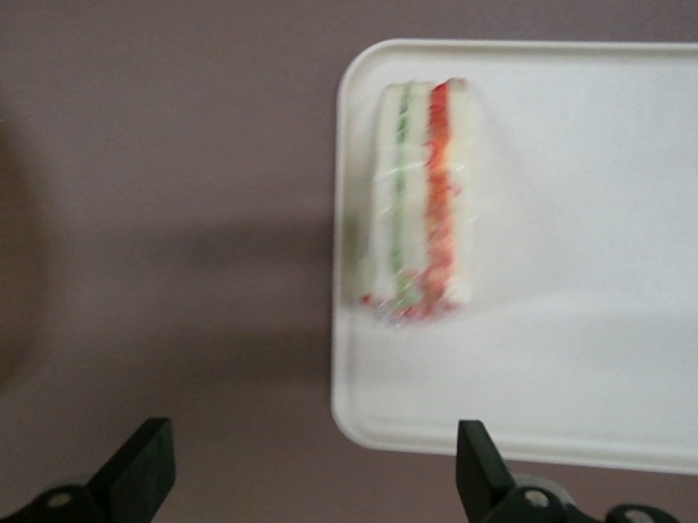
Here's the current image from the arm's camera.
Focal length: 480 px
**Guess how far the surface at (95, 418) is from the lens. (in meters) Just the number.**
0.370

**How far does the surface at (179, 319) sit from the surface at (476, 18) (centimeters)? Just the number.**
27.5

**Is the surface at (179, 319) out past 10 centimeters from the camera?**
yes

